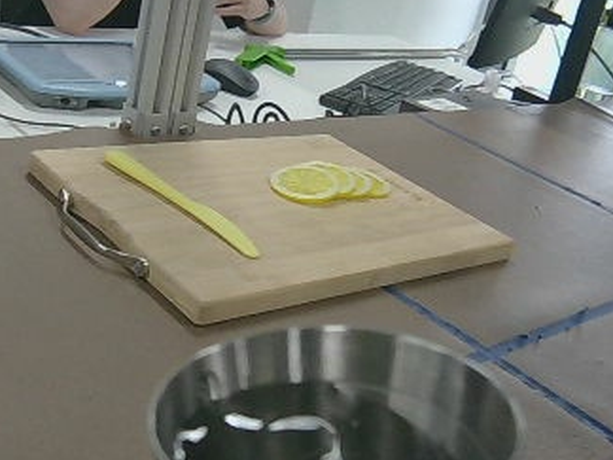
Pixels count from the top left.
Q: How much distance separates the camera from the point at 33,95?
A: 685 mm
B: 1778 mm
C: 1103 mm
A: C
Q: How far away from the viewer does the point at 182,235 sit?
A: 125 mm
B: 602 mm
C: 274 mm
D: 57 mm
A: B
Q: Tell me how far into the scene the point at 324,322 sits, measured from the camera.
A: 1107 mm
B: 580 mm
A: B
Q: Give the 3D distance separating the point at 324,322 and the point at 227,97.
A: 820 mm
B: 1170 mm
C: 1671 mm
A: A
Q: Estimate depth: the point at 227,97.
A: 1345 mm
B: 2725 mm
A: A
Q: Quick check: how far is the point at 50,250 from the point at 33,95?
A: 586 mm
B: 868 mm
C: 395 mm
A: A
